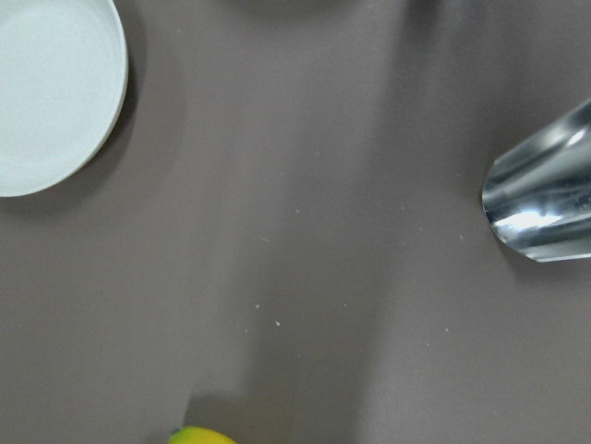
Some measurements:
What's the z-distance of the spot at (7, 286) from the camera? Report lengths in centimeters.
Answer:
36 centimeters.
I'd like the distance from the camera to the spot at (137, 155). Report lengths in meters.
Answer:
0.34 meters.
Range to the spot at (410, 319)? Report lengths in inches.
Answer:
12 inches.
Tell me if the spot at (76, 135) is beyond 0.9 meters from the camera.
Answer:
Nope.
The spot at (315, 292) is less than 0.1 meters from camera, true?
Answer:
Nope.
